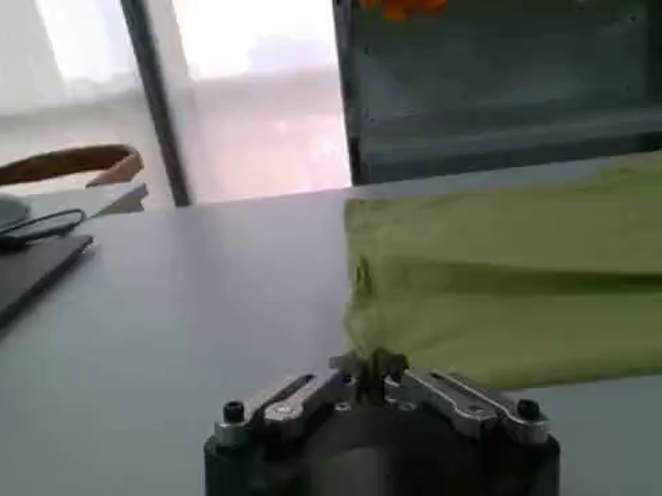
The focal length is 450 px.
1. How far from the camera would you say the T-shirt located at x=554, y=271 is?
27.9 cm.
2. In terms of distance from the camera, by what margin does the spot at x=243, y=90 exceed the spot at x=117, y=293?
124.6 cm.
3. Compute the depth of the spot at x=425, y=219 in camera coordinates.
41.2 cm.
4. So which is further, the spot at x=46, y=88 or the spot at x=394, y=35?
The spot at x=46, y=88.
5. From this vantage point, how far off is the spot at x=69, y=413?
22.5 cm.
